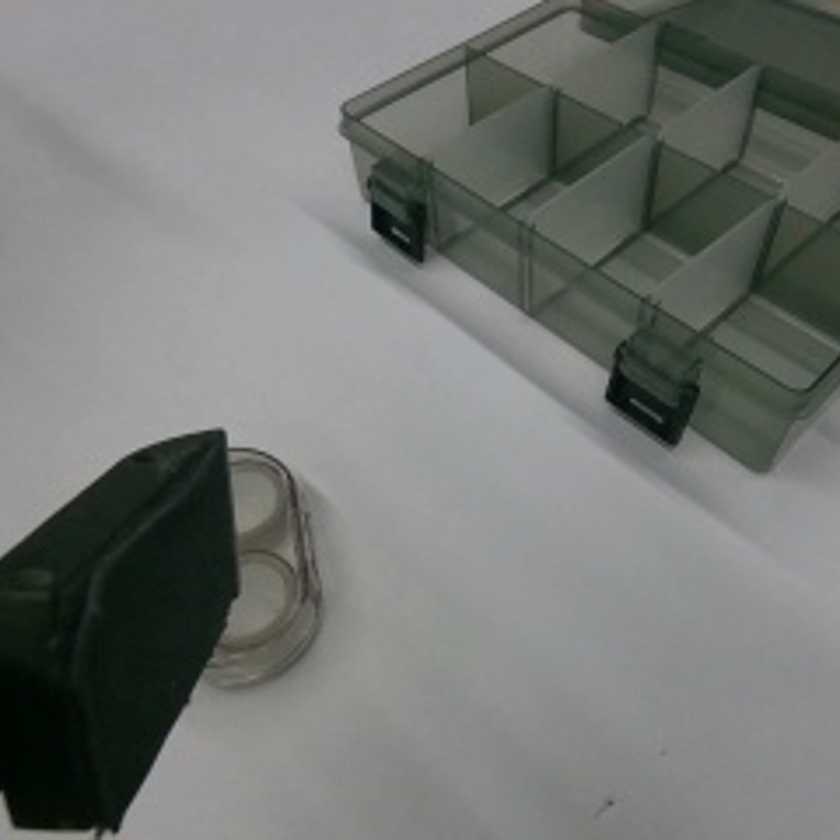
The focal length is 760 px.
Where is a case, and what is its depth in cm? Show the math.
Position in the image: (257, 561)
Edge pixels: (258, 683), (283, 461)
Span in the image = √((283 - 258)² + (683 - 461)²) = 223 px
Physical span ≈ 5.9 cm
Depth = focal length · physical span / span in the image = 760 · 5.9 / 223 = 20.1 cm
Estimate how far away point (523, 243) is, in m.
0.24
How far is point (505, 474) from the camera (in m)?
0.23
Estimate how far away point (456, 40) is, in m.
0.39
